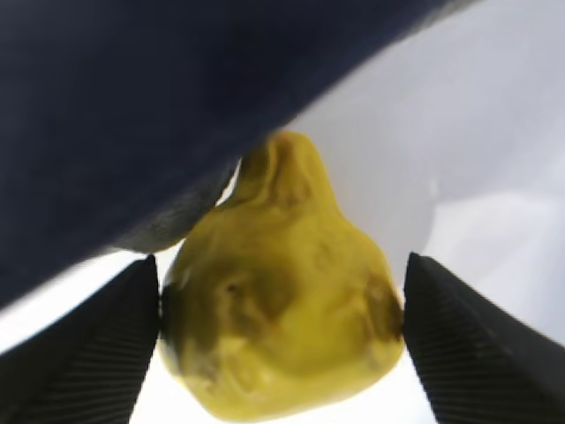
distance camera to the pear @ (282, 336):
4 inches.
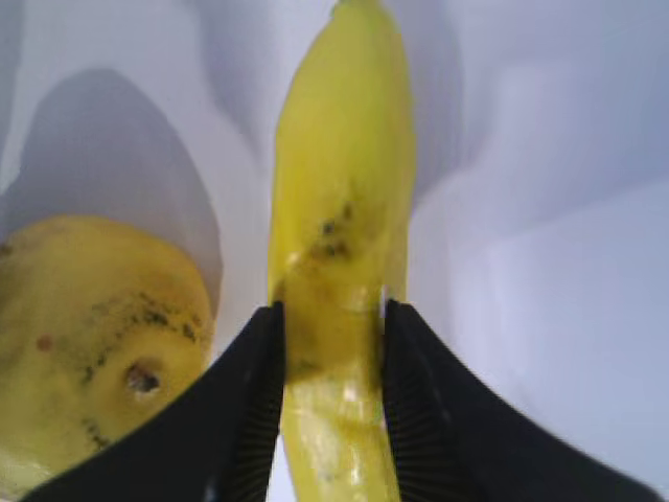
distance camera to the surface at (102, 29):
6 inches.
